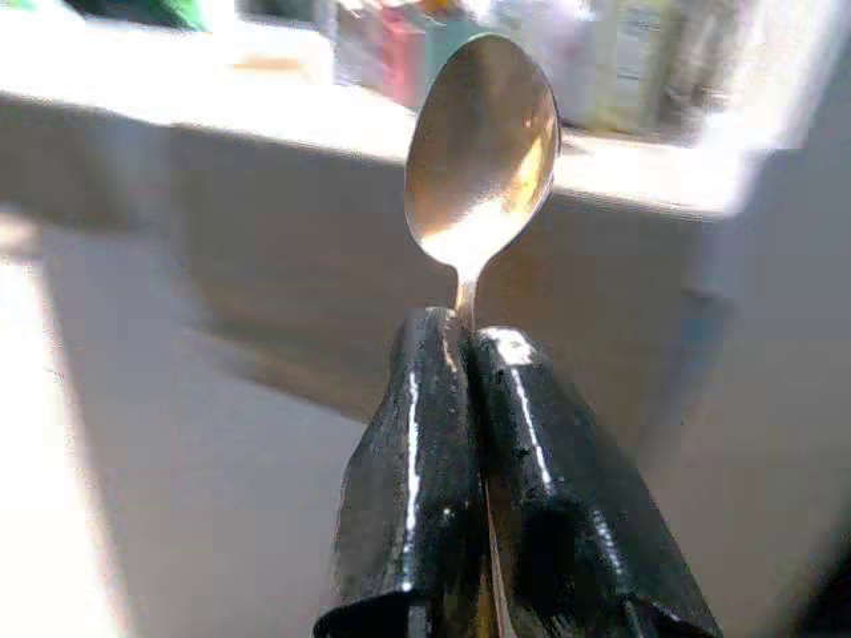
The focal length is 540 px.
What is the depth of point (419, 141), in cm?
13.0
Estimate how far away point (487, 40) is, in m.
0.129
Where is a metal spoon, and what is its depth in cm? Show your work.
Pixel: (482, 146)
Opposite edges: (439, 261), (525, 52)
Span in the image = sqrt((525 - 439)^2 + (261 - 52)^2) = 226 px
Physical span: about 5.5 cm
Depth = focal length * physical span / span in the image = 540 * 5.5 / 226 = 13.1 cm
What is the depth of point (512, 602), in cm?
6.5
